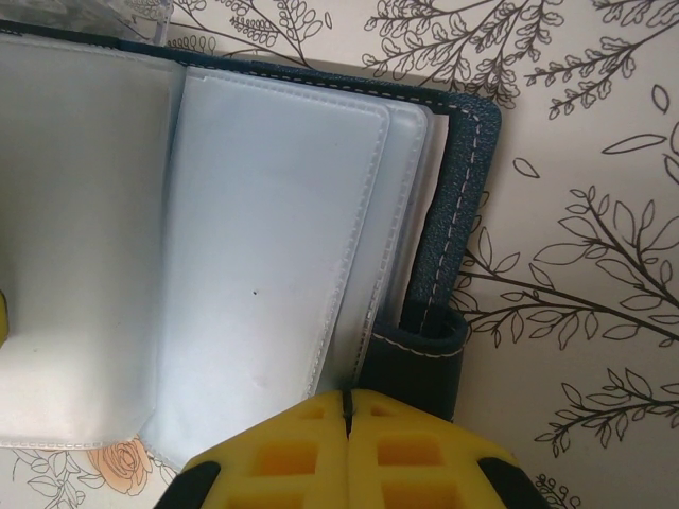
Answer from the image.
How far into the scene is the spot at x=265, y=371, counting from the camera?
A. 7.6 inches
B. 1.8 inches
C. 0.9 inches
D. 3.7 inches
D.
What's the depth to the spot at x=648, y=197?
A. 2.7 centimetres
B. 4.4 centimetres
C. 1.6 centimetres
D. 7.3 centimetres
D.
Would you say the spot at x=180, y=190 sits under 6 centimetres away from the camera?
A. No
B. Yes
A.
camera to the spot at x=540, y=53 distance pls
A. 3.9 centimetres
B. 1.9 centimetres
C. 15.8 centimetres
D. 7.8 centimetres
D.
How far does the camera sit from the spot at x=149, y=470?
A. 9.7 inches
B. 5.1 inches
B.
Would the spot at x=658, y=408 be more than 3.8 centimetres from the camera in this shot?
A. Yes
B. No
A.
